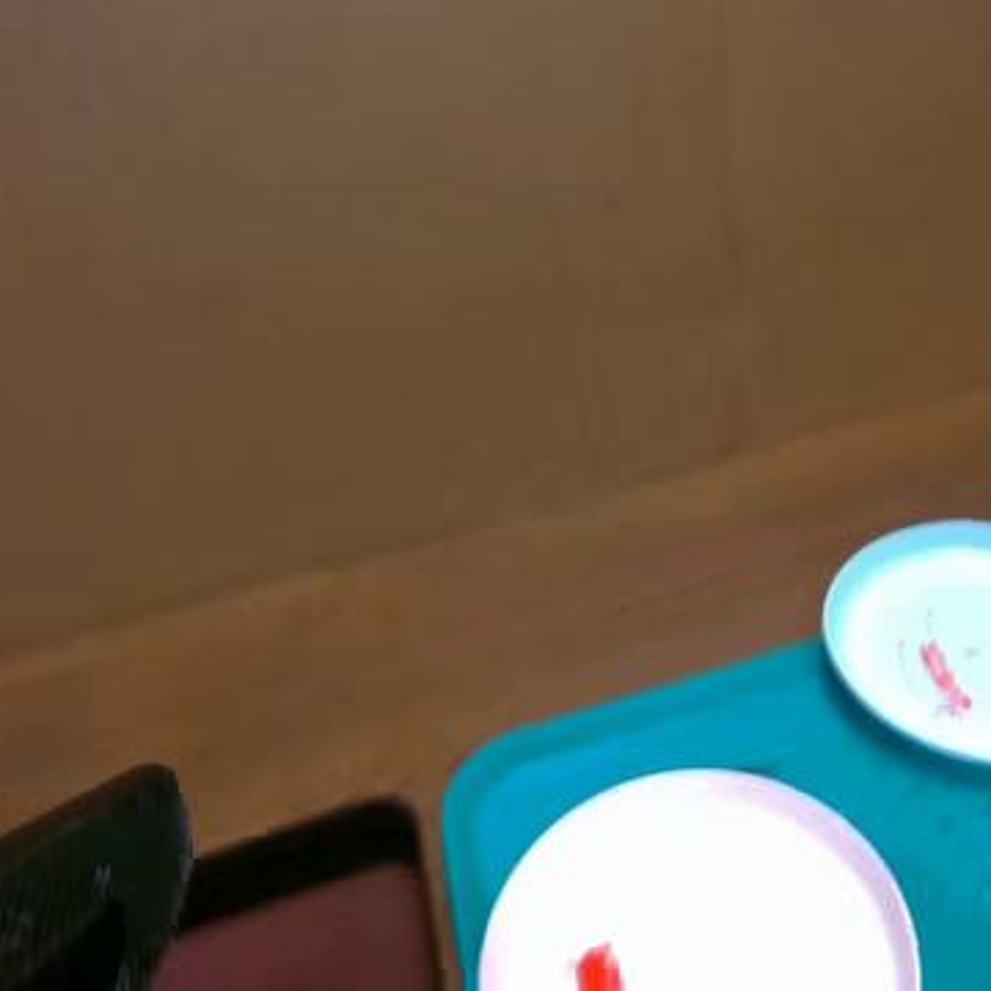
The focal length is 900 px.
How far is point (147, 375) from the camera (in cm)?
63.7
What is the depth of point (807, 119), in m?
0.69
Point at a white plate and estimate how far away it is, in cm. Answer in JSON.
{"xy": [703, 871], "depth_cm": 43.3}
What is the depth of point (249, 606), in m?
0.69
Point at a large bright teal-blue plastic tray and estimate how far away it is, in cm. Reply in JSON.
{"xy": [763, 717], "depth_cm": 51.8}
